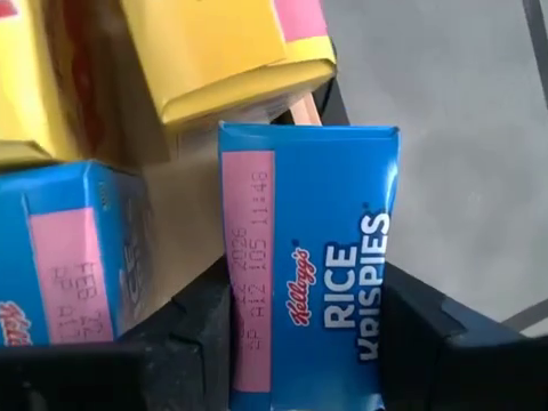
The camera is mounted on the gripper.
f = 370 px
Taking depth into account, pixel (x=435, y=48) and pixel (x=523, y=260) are 0.817 m apart.
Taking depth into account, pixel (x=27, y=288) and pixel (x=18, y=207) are 0.015 m apart.
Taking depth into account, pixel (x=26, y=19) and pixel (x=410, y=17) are 1.336 m apart.
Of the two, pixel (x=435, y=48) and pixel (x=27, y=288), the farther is pixel (x=435, y=48).
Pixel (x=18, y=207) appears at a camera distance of 0.066 m.
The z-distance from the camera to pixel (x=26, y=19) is 0.069 m.
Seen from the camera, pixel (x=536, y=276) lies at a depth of 1.371 m.
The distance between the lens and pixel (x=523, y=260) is 1.352 m.
